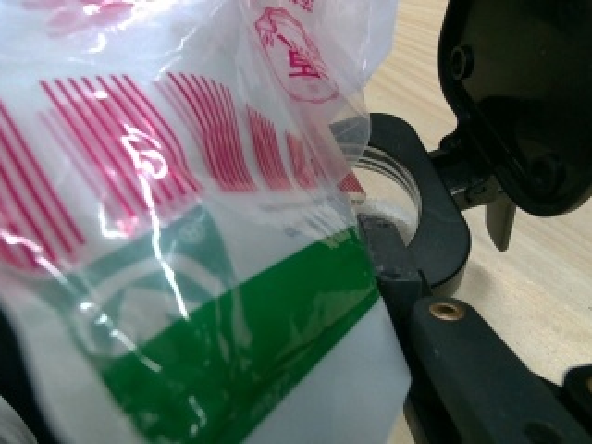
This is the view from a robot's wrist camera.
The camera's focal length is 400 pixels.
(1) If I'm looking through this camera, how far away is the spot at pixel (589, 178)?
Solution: 0.082 m
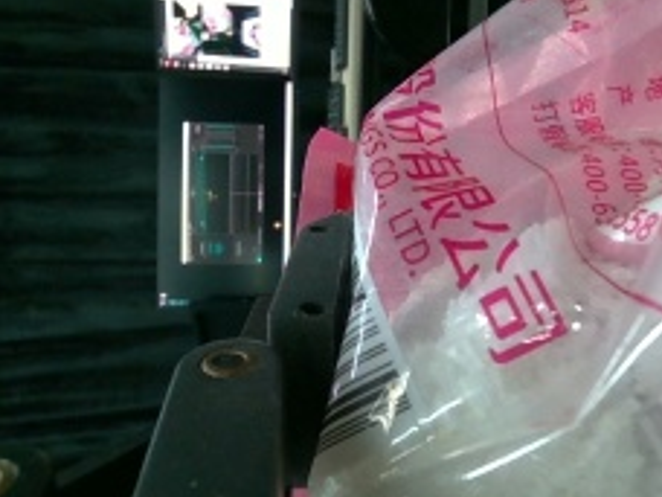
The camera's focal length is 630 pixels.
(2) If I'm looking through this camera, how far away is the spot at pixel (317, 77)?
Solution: 1.858 m
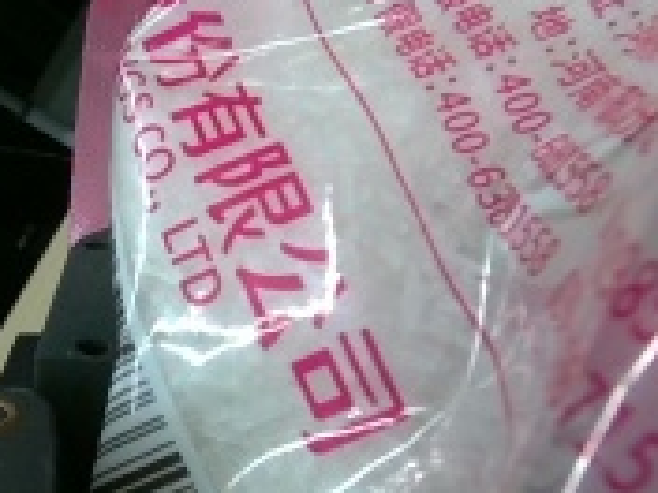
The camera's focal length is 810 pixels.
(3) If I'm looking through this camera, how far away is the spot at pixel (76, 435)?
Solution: 0.082 m
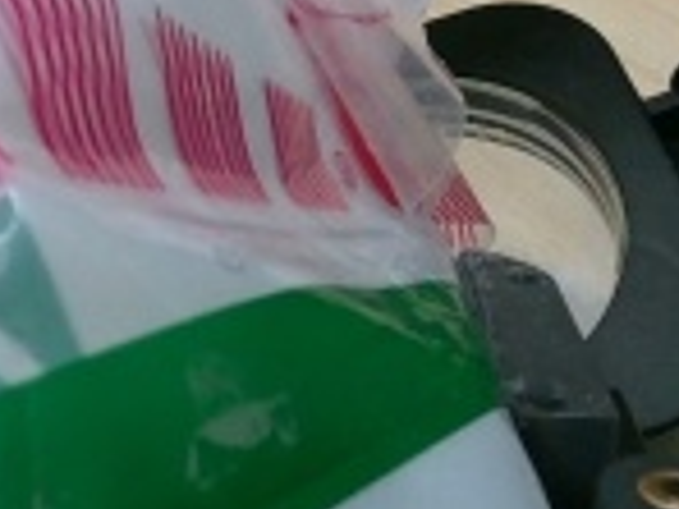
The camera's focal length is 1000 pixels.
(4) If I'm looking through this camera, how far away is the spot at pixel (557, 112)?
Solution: 0.137 m
